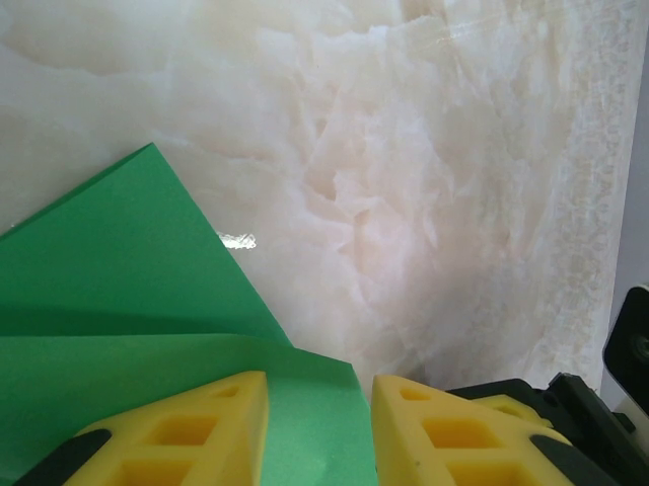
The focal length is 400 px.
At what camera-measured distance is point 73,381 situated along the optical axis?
0.066 meters

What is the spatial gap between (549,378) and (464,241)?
0.214m

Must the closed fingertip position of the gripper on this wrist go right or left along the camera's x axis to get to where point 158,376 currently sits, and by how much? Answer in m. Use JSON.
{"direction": "left", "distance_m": 0.031}

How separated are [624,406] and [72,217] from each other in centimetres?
18.2

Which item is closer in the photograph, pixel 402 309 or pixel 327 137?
pixel 327 137

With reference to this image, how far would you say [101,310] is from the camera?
7.7 cm

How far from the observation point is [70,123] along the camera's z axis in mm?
75

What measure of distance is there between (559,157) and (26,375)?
32.7cm

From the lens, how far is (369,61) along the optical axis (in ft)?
0.435

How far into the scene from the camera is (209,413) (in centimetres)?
7.0

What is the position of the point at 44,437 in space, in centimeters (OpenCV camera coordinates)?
(-4.5, 3.1, 6.4)

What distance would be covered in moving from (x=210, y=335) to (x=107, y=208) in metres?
0.032

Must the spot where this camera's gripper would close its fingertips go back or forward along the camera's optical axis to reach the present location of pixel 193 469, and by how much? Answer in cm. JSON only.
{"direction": "back", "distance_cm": 3.9}

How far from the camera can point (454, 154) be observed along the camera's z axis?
7.06 inches

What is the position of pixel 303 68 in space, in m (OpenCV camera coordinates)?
(-0.004, -0.051, 0.113)

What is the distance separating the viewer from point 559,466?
56 millimetres

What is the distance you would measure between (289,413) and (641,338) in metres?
0.106

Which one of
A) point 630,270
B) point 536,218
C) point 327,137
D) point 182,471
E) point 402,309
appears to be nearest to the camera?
point 182,471

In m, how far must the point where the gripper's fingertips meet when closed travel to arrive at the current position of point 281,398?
0.011

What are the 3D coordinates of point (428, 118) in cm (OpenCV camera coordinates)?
(4.5, -5.2, 16.1)

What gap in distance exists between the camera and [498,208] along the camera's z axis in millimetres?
220

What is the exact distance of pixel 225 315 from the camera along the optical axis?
97 mm

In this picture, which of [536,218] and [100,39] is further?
[536,218]

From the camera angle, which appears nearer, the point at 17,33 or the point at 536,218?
the point at 17,33

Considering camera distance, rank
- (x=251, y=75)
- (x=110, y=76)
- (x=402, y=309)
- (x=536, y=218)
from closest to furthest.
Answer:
(x=110, y=76) → (x=251, y=75) → (x=402, y=309) → (x=536, y=218)

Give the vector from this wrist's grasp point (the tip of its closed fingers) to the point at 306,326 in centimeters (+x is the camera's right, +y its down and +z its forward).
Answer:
(-0.4, -0.9, 3.2)

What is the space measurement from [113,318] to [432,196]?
132 millimetres
